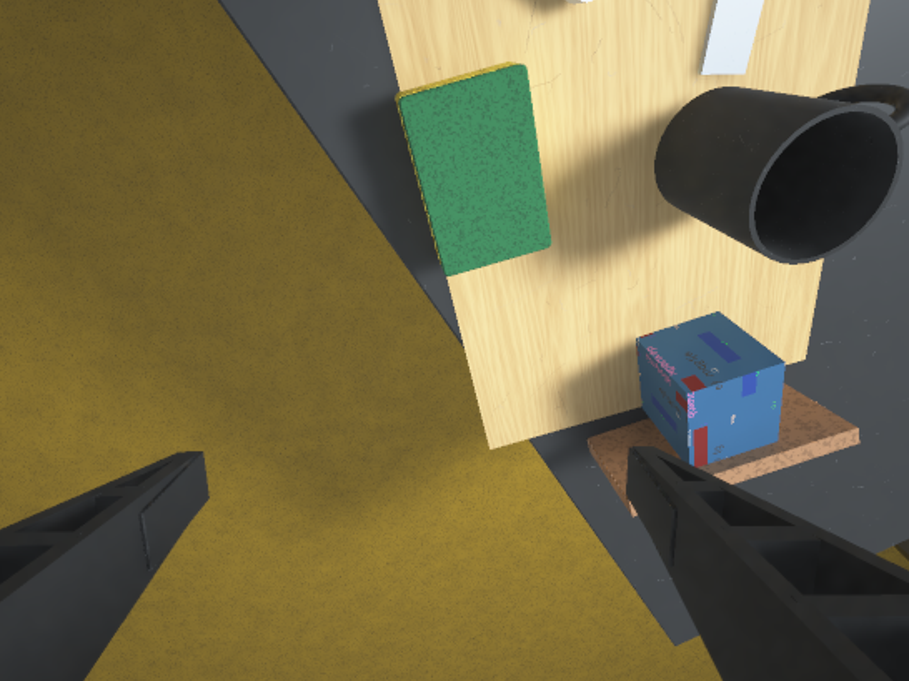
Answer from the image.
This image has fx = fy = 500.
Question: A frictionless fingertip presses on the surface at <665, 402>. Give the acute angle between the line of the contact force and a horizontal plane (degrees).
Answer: 0 degrees

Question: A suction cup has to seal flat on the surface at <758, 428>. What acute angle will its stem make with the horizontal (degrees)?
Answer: 90 degrees

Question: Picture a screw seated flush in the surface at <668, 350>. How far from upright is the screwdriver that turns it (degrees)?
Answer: 90 degrees

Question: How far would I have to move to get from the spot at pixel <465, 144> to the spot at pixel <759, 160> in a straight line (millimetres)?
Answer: 151mm

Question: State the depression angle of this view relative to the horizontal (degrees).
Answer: 56 degrees

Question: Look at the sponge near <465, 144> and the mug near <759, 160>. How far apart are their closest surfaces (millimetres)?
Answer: 85mm

